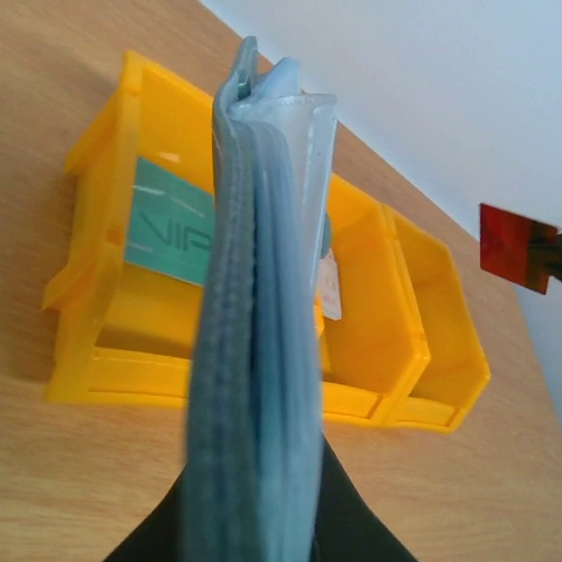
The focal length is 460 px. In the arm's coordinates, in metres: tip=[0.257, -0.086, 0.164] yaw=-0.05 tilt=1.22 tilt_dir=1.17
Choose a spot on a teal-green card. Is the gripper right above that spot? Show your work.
Teal-green card: at (172, 219)
Going straight down, the gripper lands at: (5, 517)
Offset right in the picture: about 0.038 m
Offset up in the picture: about 0.175 m
Picture right, in the arm's axes = (cos(yaw), sin(yaw)) = (cos(-0.05), sin(-0.05)) = (0.999, -0.050)
Picture up, in the arm's axes = (-sin(yaw), cos(yaw)) = (0.050, 0.999)
Move = offset right * picture right + offset up * picture up = 0.038 * (0.999, -0.050) + 0.175 * (0.050, 0.999) = (0.047, 0.173) m
Goal = tip + move = (0.257, -0.086) + (0.047, 0.173) = (0.304, 0.087) m
Length of the move = sqrt(0.047^2 + 0.173^2) = 0.179 m
Lined up (within 0.02 m)? 0.179 >= 0.02, so no
